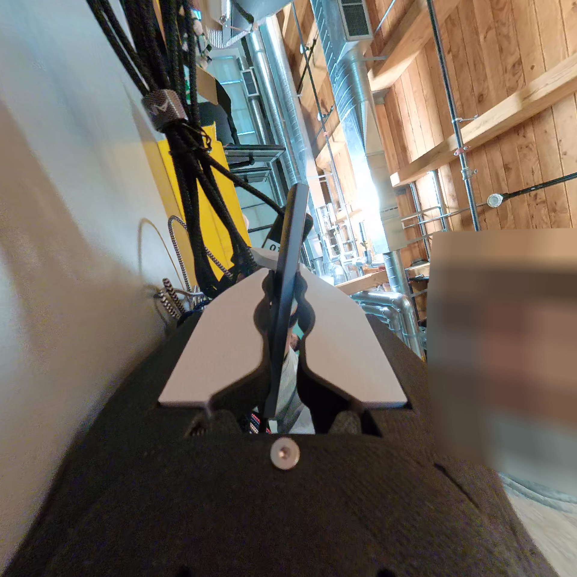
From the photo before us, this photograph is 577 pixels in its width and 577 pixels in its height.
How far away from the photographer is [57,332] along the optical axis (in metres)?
0.067

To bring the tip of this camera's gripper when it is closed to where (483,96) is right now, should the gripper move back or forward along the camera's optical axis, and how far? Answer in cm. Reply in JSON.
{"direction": "forward", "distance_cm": 210.1}

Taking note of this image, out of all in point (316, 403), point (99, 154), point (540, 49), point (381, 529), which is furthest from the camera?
point (540, 49)

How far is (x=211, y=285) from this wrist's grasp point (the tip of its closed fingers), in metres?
0.050

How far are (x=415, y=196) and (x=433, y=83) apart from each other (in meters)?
1.179

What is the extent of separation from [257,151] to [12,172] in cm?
131.9

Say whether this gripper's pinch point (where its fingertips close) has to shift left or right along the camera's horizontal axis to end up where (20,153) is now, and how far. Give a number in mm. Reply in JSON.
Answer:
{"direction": "left", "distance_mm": 82}

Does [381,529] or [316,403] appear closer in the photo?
[381,529]

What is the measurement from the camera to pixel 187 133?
12.0cm

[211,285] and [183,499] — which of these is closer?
[183,499]

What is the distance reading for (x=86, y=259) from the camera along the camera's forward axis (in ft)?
0.304

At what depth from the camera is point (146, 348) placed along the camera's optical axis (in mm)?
120

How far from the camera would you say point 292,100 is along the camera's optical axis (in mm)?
4696

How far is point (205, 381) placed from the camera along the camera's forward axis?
0.069m

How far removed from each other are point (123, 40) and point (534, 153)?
3.060 meters

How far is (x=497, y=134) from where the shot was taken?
2.162 meters

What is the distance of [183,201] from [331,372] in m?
0.117

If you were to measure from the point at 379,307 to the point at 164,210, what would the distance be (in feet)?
10.575

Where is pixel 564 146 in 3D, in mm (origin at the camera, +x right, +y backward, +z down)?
(2120, -1860, -1091)

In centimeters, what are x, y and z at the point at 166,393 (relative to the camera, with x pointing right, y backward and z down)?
(-3.3, -6.5, 2.8)

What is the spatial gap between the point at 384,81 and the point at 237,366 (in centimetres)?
412.1

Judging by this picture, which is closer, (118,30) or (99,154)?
(118,30)

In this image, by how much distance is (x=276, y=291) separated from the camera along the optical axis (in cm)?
12.8

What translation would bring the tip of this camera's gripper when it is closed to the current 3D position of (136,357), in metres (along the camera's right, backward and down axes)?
(-0.066, 0.036, 0.041)

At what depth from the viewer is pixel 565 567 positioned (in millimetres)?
204

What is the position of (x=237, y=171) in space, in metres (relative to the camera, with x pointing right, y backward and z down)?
(-0.311, -1.488, -0.721)

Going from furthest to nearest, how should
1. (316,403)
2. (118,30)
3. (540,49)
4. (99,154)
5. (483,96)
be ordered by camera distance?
(483,96) > (540,49) > (99,154) > (118,30) > (316,403)
